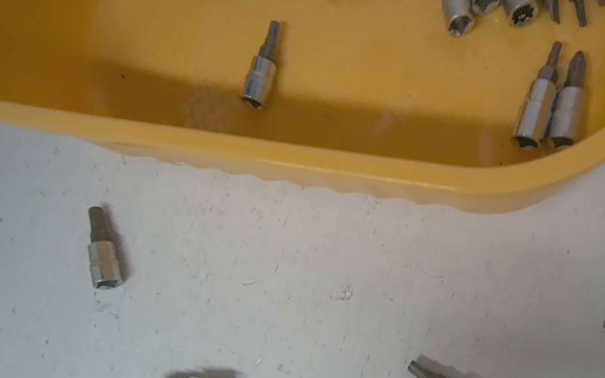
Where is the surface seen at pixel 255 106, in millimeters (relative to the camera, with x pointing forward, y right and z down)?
(196, -18, -30)

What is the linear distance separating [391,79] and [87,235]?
0.146 m

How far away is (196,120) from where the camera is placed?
205 millimetres

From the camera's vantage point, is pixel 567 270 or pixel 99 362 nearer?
pixel 567 270

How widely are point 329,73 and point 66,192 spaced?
12.9cm

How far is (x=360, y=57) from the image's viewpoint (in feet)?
0.613

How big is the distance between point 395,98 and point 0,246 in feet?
0.622

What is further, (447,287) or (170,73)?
(170,73)

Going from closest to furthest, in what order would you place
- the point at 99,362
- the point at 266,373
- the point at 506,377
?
the point at 506,377, the point at 266,373, the point at 99,362

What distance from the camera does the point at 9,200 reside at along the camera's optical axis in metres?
0.230

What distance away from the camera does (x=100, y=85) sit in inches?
8.91

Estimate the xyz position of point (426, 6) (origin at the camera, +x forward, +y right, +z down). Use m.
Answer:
(0.183, 0.051, -0.067)

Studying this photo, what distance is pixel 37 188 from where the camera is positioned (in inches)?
8.91

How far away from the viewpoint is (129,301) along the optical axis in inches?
7.71

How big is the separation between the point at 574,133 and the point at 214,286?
147mm

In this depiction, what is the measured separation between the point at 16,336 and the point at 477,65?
0.736ft

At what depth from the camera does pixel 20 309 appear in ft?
0.700

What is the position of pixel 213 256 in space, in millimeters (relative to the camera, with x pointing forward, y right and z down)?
(188, -35, 27)

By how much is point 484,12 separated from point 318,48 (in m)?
0.067

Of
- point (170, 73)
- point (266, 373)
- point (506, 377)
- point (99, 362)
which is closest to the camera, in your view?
point (506, 377)

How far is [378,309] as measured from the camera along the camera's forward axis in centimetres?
15.9

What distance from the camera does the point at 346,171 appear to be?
0.104 metres

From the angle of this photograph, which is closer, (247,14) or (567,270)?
(567,270)
